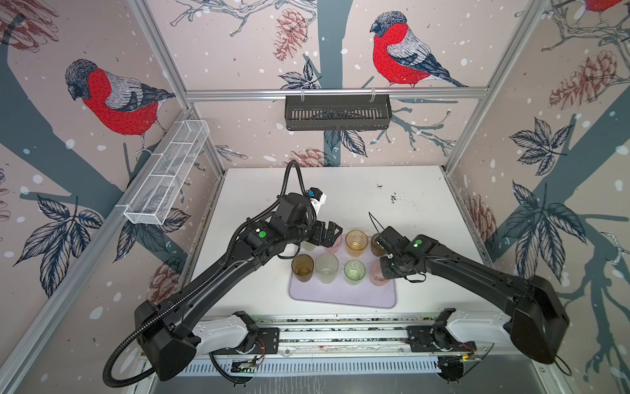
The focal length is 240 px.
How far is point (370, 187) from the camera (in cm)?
115.8
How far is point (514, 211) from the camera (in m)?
0.83
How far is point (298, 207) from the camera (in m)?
0.54
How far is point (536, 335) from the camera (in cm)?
40.1
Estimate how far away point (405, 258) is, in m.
0.58
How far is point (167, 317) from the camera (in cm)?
39.5
